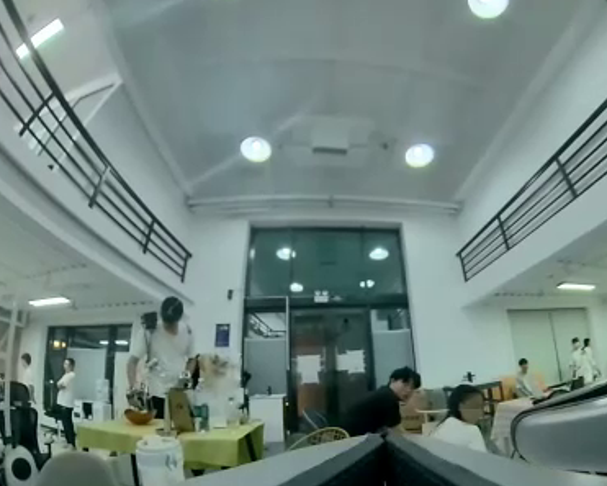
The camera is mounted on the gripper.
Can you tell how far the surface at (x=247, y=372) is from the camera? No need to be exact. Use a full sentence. The surface at (x=247, y=372) sits 4.4 m from the camera.
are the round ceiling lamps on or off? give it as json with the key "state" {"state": "on"}
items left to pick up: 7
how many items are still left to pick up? 7 items
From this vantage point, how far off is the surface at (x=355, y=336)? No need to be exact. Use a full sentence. From where the picture was taken, the surface at (x=355, y=336) is about 4.7 m away.
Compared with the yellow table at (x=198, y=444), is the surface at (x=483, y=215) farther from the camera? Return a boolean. true
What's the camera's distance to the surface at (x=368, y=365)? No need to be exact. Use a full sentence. The surface at (x=368, y=365) lies at roughly 4.4 m from the camera.
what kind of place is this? it's a big indoor room with a high ceiling, white walls and balconies on both sides.
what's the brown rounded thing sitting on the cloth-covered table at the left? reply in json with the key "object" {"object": "bowl"}
